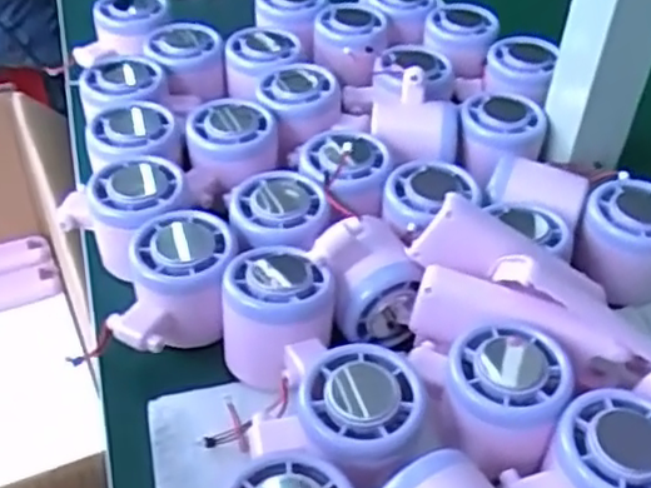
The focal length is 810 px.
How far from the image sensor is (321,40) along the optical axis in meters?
0.61

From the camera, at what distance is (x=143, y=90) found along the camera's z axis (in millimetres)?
527

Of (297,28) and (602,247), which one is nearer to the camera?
(602,247)

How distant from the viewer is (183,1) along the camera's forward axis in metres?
0.77

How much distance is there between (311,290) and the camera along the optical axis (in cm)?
39.5

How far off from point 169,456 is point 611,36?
0.33 m

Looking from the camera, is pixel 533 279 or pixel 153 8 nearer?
pixel 533 279

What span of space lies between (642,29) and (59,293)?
1.995 feet

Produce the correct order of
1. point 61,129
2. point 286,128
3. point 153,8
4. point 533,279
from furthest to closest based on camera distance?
point 61,129, point 153,8, point 286,128, point 533,279

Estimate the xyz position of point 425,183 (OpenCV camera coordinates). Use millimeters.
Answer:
(58, -35, 470)

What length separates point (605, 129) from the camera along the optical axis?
496 mm

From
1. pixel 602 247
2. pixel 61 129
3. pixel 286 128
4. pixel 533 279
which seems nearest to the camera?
pixel 533 279

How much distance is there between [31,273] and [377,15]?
0.45 meters

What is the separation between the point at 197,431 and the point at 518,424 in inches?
6.06

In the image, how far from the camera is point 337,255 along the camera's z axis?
40.7cm

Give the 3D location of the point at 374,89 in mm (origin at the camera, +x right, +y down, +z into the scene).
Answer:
(34, -106, 553)

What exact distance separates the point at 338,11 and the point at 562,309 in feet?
1.08

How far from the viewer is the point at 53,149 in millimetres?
793

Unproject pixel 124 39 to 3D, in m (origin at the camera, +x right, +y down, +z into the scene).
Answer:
(-0.146, -0.149, 0.591)

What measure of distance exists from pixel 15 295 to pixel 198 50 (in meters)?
0.38

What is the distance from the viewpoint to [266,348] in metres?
0.39

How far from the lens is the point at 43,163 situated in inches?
32.02

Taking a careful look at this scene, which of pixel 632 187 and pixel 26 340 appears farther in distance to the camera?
pixel 26 340
